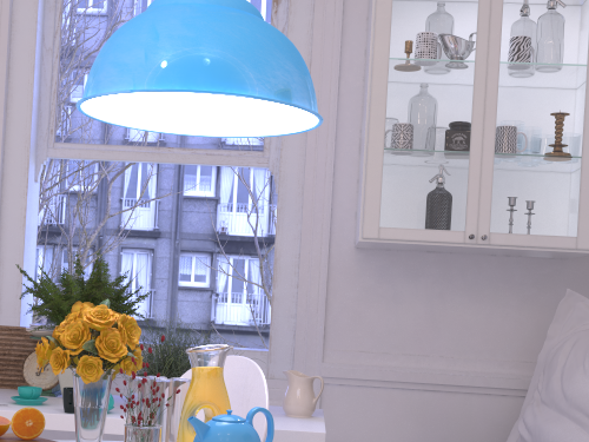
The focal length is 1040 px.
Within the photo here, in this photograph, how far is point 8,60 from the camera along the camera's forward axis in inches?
168

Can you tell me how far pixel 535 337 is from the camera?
13.5 ft

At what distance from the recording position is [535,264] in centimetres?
413

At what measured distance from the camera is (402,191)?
376 cm

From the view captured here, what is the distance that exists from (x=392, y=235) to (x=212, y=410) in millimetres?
1690

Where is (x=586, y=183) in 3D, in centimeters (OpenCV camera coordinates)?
(101, -13, 376)

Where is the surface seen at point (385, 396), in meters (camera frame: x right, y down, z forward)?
(0.36, 0.69, 4.10)

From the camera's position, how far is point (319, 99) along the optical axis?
13.8 feet

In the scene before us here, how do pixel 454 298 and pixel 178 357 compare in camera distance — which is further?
pixel 454 298

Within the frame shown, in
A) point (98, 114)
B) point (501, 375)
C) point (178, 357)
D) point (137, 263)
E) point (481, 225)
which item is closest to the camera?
point (98, 114)

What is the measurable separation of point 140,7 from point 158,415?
2.60 meters

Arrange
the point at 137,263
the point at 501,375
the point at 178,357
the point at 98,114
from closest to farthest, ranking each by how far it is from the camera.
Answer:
the point at 98,114 < the point at 178,357 < the point at 501,375 < the point at 137,263

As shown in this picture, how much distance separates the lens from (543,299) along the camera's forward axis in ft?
13.5

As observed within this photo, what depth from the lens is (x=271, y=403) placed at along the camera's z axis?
4.09 metres

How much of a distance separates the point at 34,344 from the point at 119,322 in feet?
5.75

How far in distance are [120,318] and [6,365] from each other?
1806mm

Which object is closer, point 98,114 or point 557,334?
point 98,114

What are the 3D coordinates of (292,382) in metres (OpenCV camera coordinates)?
(-0.01, 0.54, 3.49)

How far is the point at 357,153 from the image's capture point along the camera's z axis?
418cm

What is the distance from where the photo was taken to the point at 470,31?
3.81 m

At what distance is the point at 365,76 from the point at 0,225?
158cm

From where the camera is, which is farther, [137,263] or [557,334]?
[137,263]

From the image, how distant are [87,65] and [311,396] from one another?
5.85ft
